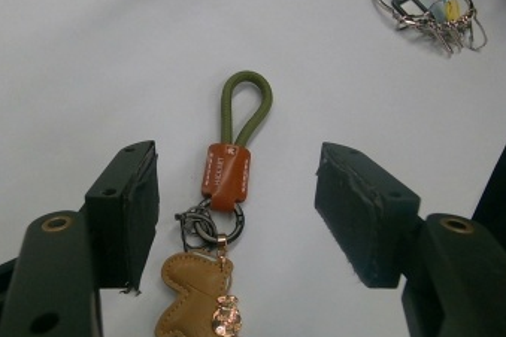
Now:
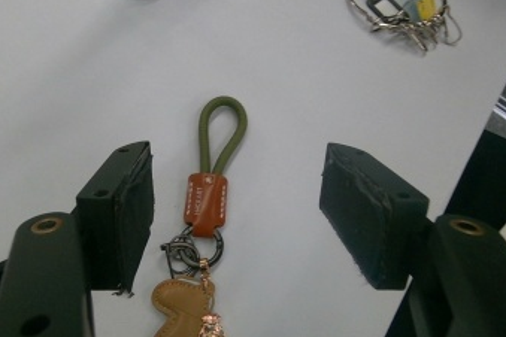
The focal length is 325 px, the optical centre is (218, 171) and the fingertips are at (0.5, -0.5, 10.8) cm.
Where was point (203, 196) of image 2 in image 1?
[224, 167]
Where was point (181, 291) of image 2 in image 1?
[195, 267]
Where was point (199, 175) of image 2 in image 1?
[220, 145]
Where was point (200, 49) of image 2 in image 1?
[224, 26]
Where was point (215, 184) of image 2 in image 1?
[238, 155]
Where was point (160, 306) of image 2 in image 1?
[170, 281]
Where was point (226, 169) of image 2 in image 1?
[249, 142]
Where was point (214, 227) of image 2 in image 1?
[234, 201]
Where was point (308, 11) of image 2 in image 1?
[334, 2]
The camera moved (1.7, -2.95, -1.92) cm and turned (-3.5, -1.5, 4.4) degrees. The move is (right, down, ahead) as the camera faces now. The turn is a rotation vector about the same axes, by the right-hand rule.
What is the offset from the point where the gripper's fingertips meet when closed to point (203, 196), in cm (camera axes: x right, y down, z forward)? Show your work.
In image 1: (224, 167)
Lens distortion: small
With the camera's turn undone = (224, 167) rotated by (3.5, 1.5, -4.4) degrees = (231, 146)
Shift in y = 146 - 196 = -50 px
Pixels from centre = 146 - 171 = -25 px
Depth = (focal length × move down - pixels from centre × move ahead) / shift = (325 × (-2.95) - (-25) × (-1.92)) / (-50) = (-958.75 - 48) / (-50) = -1006.75 / (-50) = 20.1 cm
Right of the camera = (x - centre x) × depth / focal length = (203 - 218) × 20.1 / 325 = -0.9 cm
Down from the camera = (y - centre y) × depth / focal length = (196 - 171) × 20.1 / 325 = 1.5 cm
From the fingertips = (right, down, depth) - fingertips = (-0.9, 1.5, 20.1) - (0.5, -0.5, 10.8) = (-1.4, 2.0, 9.3) cm
Between the fingers? no
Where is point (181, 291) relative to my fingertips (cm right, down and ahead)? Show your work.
In image 1: (195, 267)
Lens distortion: small
With the camera's turn undone = (195, 267) rotated by (3.5, 1.5, -4.4) degrees = (210, 247)
Shift in y = 247 - 291 = -44 px
Pixels from centre = 247 - 171 = 76 px
Depth = (focal length × move down - pixels from centre × move ahead) / shift = (325 × (-2.95) - 76 × (-1.92)) / (-44) = (-958.75 - (-145.92)) / (-44) = -812.83 / (-44) = 18.5 cm
Right of the camera = (x - centre x) × depth / focal length = (181 - 218) × 18.5 / 325 = -2.1 cm
Down from the camera = (y - centre y) × depth / focal length = (291 - 171) × 18.5 / 325 = 6.8 cm
From the fingertips = (right, down, depth) - fingertips = (-2.1, 6.8, 18.5) - (0.5, -0.5, 10.8) = (-2.6, 7.3, 7.7) cm
Between the fingers? no
